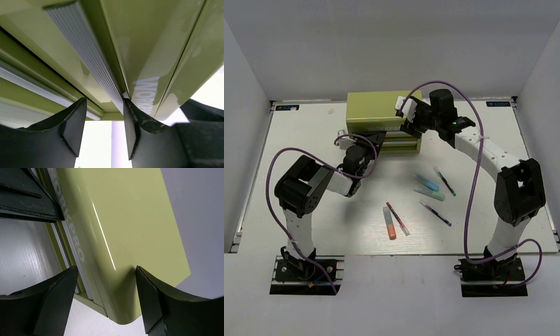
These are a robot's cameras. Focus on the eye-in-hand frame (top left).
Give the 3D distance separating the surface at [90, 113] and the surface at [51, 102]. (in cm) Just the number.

6.5

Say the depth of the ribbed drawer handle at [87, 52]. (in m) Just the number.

0.071

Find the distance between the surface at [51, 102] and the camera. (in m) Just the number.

0.215

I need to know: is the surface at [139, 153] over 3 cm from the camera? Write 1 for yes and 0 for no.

1

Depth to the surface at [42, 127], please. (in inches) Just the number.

2.7

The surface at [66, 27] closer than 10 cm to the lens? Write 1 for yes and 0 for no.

1

